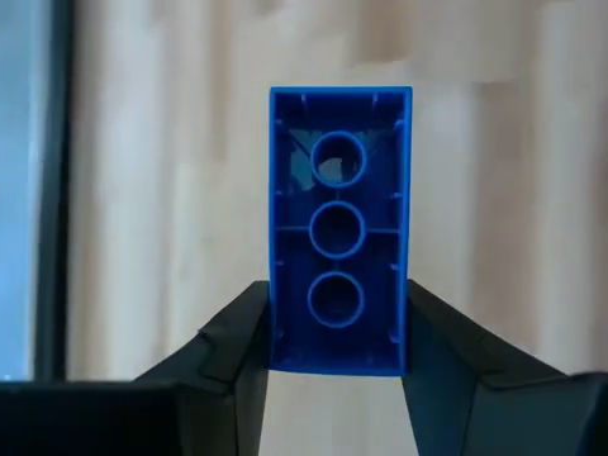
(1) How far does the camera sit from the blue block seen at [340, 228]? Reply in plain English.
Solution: Looks like 9.7 centimetres.
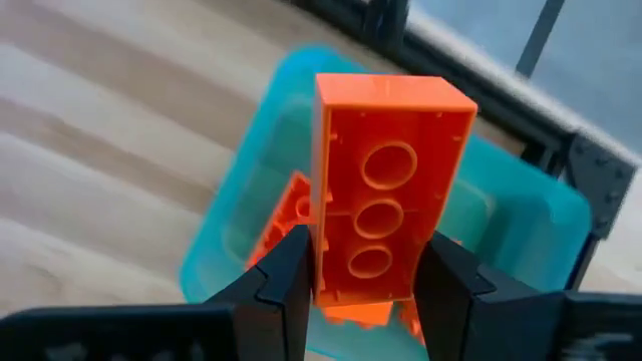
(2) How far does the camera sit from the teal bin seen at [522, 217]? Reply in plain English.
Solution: Looks like 22.0 centimetres.
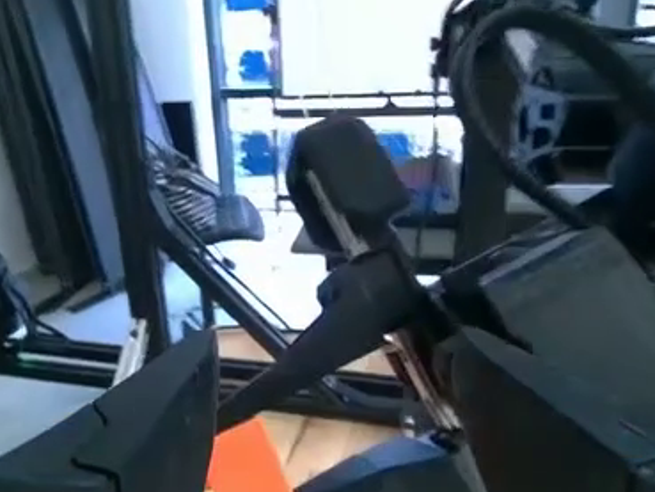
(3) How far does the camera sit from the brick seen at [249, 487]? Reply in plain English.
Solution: Looks like 16.1 centimetres.
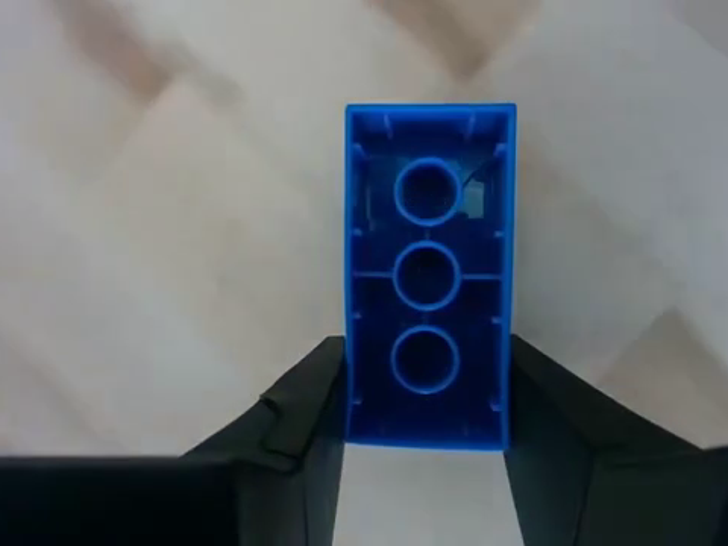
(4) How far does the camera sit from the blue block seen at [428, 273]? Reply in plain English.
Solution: Looks like 9.3 centimetres.
